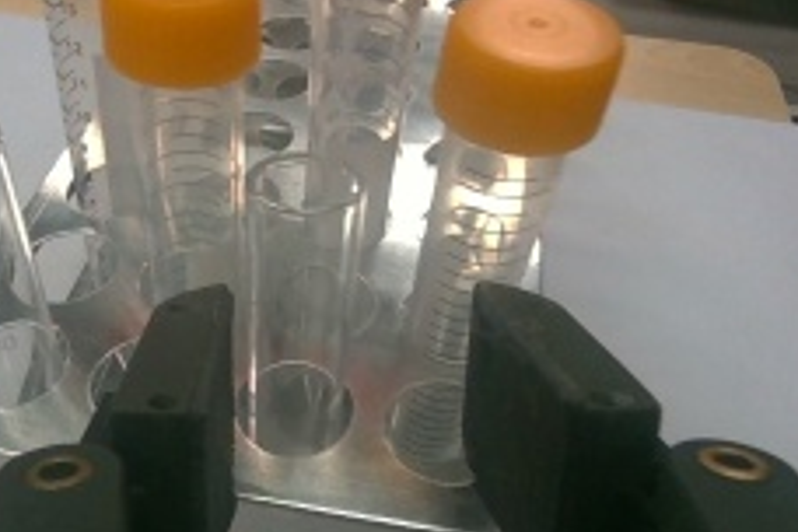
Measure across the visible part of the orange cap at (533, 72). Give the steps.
True size ≈ 2.0 cm
Opposite edges: (442, 50), (611, 92)
Size in pixels = √((611 - 442)² + (92 - 50)²) = 174 px
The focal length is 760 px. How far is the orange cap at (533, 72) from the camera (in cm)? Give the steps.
Distance = focal length · true size / size in pixels = 760 · 2.0 / 174 = 8.7 cm
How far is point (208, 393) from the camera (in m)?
0.08
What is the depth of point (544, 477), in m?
0.08
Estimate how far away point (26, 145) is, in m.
0.28
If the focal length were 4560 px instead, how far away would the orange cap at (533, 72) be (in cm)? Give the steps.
Distance = focal length · true size / size in pixels = 4560 · 2.0 / 174 = 52.4 cm
